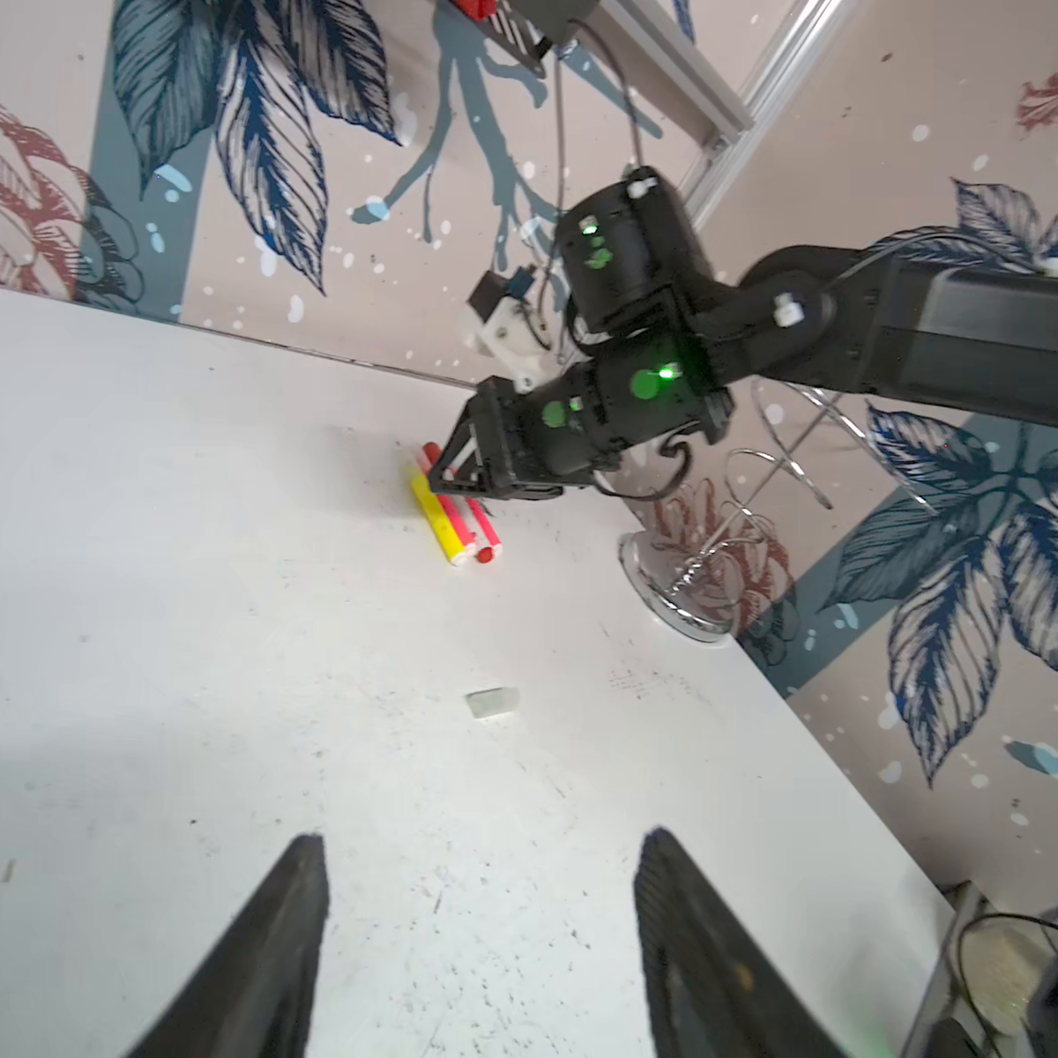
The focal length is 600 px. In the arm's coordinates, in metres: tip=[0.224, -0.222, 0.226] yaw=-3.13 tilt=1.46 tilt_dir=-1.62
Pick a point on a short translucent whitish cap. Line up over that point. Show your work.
Short translucent whitish cap: pixel (492, 702)
Spot straight below the gripper: below the picture
Offset right in the picture ≈ 0.132 m
Offset up in the picture ≈ 0.232 m
Picture right, in the arm's axes = (cos(yaw), sin(yaw)) = (cos(-3.13), sin(-3.13)) = (-1.000, -0.012)
Picture up, in the arm's axes = (-sin(yaw), cos(yaw)) = (0.012, -1.000)
Move = offset right * picture right + offset up * picture up = 0.132 * (-1.000, -0.012) + 0.232 * (0.012, -1.000) = (-0.129, -0.234) m
Goal = tip + move = (0.224, -0.222) + (-0.129, -0.234) = (0.095, -0.456) m
Length of the move = sqrt((-0.129)^2 + (-0.234)^2) = 0.267 m
Lined up to begin with (within 0.02 m)? 0.267 >= 0.02, so no
